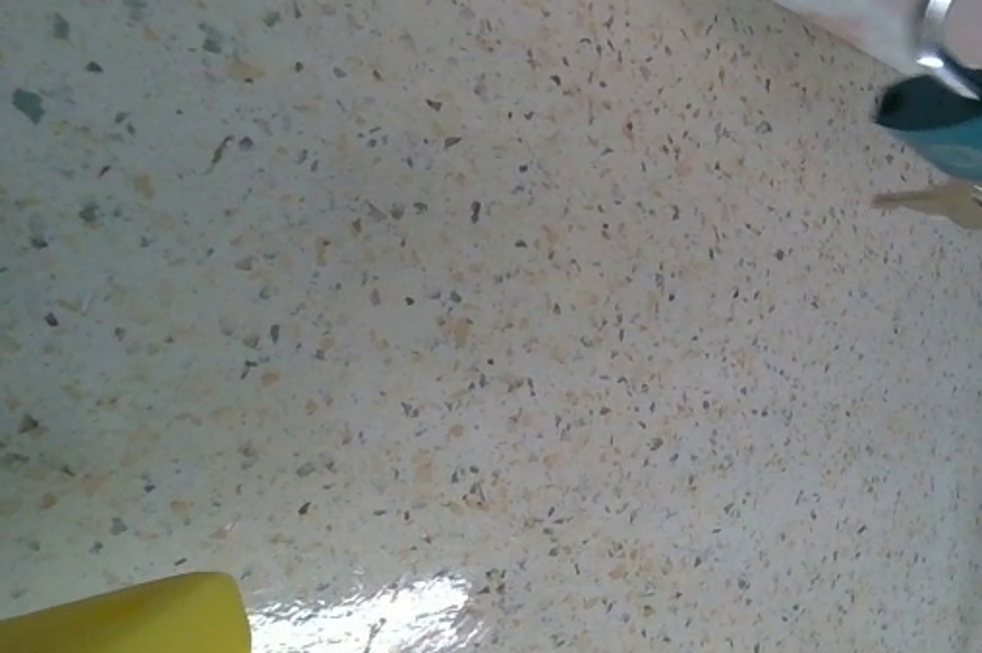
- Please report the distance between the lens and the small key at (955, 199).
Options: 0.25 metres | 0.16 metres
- 0.16 metres
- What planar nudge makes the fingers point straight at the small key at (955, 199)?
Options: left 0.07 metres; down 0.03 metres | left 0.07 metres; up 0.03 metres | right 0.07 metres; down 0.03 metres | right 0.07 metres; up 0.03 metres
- right 0.07 metres; up 0.03 metres
